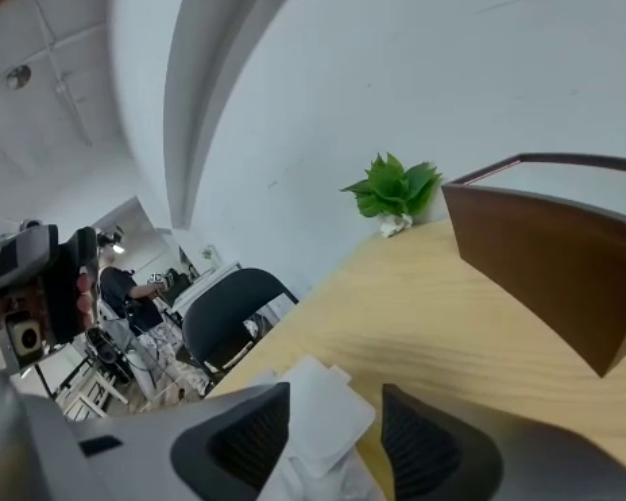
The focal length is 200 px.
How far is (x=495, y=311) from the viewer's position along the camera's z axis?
0.133 metres

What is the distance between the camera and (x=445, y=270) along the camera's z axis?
224 millimetres

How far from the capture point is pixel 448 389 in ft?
0.340

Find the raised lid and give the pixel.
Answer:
(327, 416)

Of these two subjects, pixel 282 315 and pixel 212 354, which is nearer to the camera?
pixel 212 354

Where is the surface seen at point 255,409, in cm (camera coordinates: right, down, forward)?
(-2.3, 5.9, 6.2)

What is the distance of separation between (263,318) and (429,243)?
1.720 metres

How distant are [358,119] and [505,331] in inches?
17.49

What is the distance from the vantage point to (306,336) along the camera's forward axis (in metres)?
0.263

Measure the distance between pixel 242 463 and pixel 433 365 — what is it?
5.82 inches

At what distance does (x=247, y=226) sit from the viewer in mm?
1093

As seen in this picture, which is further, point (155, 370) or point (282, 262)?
point (155, 370)

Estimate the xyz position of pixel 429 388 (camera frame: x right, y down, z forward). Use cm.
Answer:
(8.5, 9.9, 11.3)

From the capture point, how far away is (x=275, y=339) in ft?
0.987

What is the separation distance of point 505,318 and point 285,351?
0.258m

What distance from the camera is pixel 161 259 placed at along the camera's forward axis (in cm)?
372.4

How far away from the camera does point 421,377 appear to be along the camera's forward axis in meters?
0.125

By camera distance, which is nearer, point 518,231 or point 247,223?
point 518,231
